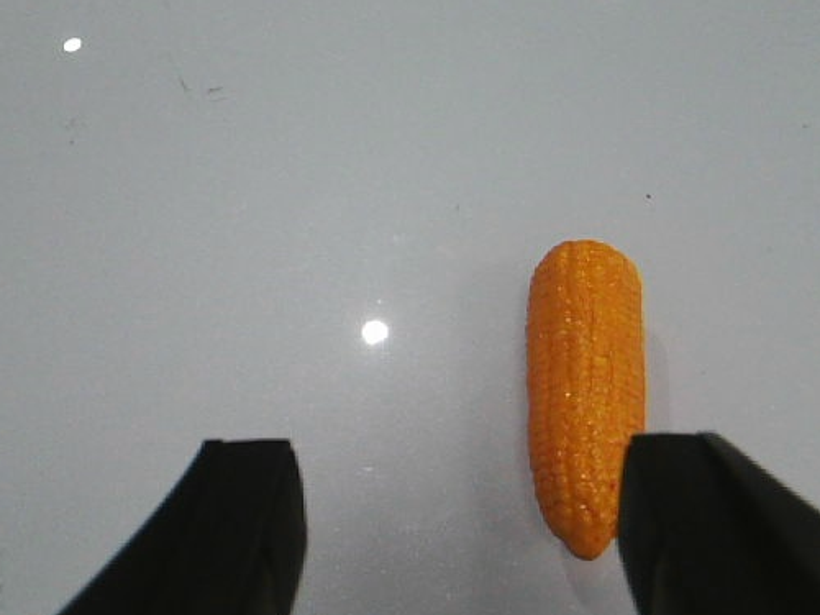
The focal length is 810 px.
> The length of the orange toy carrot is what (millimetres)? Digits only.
130
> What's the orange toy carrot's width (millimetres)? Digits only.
45
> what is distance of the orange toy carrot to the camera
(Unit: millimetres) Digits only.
323
